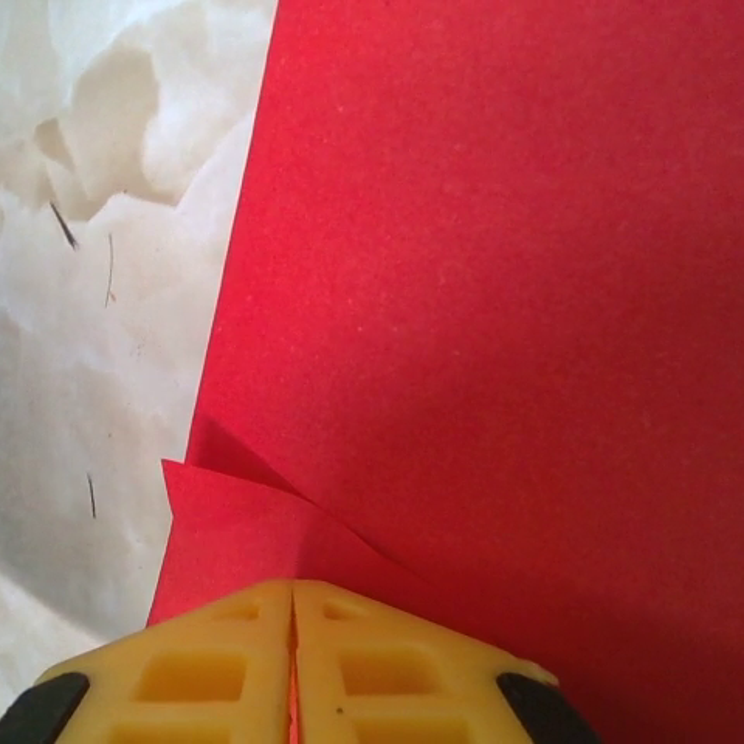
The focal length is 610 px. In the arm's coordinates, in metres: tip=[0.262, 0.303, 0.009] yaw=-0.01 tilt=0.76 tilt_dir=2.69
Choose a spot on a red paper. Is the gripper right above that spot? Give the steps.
Red paper: at (493, 513)
Spot straight below the gripper: (297, 607)
Error right in the picture ≈ 0.031 m
Error up in the picture ≈ 0.023 m
Picture right, in the arm's axes = (cos(yaw), sin(yaw)) = (cos(-0.01), sin(-0.01)) = (1.000, -0.010)
Picture up, in the arm's axes = (-sin(yaw), cos(yaw)) = (0.010, 1.000)
Move = error right × picture right + error up × picture up = 0.031 × (1.000, -0.010) + 0.023 × (0.010, 1.000) = (0.031, 0.023) m
Goal = tip + move = (0.262, 0.303) + (0.031, 0.023) = (0.293, 0.326) m
Length of the move = √(0.031² + 0.023²) = 0.039 m
Lined up (within 0.02 m)? 0.039 ≥ 0.02, so no
